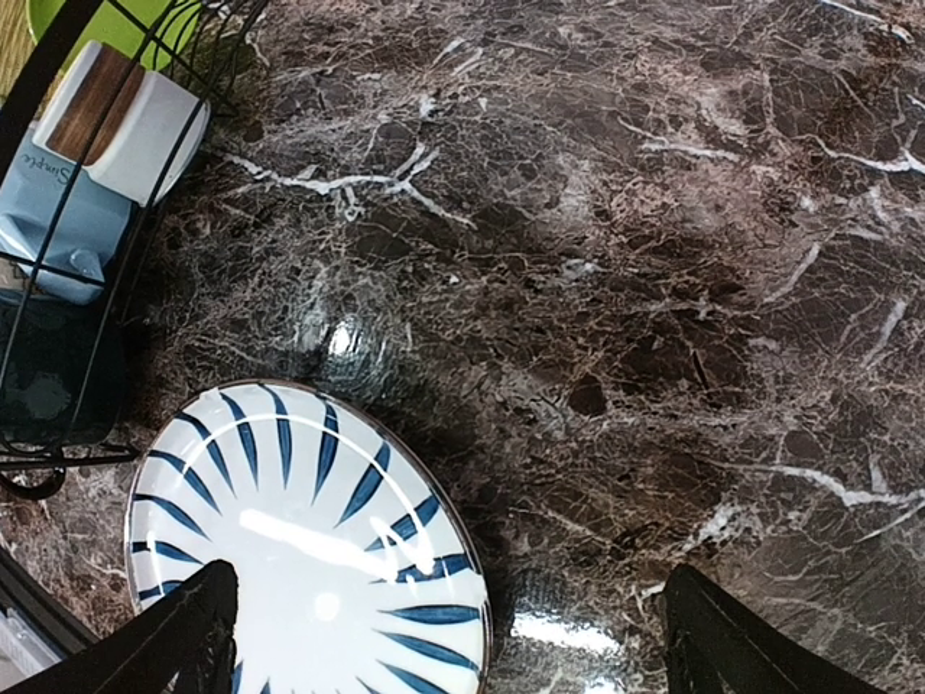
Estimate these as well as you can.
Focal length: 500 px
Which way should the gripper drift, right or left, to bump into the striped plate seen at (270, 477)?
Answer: left
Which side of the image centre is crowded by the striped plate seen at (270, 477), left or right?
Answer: left
